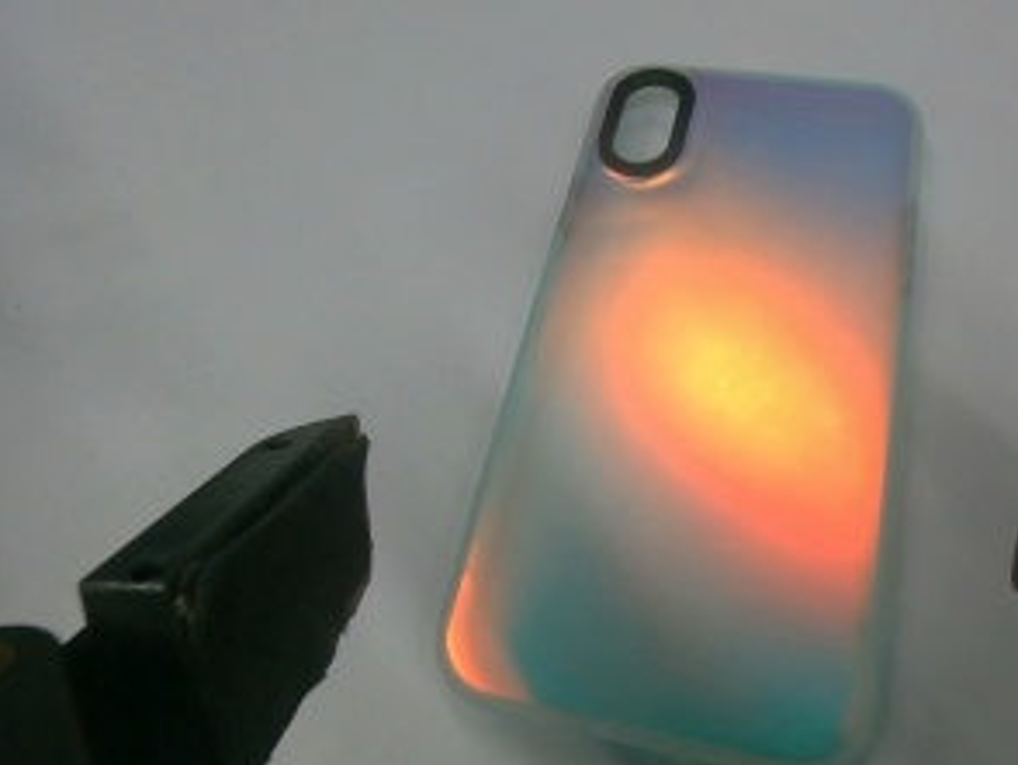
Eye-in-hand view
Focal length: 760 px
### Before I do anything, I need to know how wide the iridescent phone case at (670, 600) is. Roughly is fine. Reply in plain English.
The iridescent phone case at (670, 600) has a width of 7 cm.

